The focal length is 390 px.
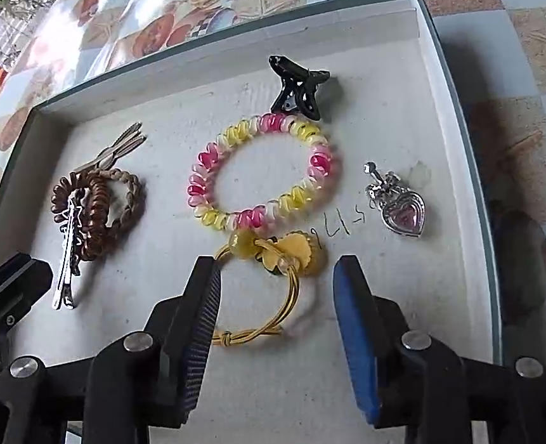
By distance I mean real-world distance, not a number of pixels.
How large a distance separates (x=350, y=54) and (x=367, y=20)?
0.02 m

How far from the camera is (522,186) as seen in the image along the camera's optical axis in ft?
0.46

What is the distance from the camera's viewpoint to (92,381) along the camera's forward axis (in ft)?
0.22

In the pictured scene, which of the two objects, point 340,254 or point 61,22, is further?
point 61,22

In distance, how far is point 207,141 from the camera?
0.690 ft

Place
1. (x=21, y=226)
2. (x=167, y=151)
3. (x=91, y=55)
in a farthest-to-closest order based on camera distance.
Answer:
1. (x=91, y=55)
2. (x=21, y=226)
3. (x=167, y=151)

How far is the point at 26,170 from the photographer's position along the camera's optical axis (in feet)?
0.84

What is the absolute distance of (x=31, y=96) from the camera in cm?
33.3

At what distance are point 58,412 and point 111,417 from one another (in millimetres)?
21

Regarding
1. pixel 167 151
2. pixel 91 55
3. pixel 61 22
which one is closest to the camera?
pixel 167 151

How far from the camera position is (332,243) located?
16.1 centimetres

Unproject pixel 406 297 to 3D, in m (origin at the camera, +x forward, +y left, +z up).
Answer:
(0.142, -0.051, -0.030)

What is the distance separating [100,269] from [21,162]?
0.13m

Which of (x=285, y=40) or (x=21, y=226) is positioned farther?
(x=21, y=226)

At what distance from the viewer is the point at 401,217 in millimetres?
150

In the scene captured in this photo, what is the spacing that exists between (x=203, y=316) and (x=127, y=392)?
3.5 centimetres

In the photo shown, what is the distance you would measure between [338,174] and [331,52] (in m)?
0.08

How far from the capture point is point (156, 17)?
303 millimetres

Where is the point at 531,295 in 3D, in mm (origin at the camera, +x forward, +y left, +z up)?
(124, -98, -32)

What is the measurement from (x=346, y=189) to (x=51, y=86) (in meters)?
0.32

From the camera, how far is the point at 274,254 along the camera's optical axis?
0.16m

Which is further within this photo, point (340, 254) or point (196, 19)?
point (196, 19)

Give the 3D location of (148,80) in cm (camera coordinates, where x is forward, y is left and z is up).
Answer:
(23.1, 8.2, 9.0)
